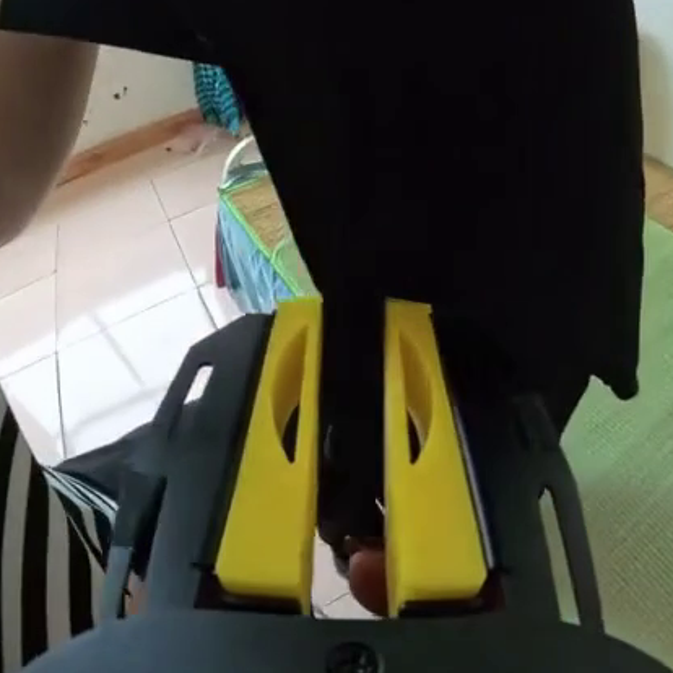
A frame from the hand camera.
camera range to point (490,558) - 6 centimeters
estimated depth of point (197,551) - 6 centimeters
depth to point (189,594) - 6 centimeters
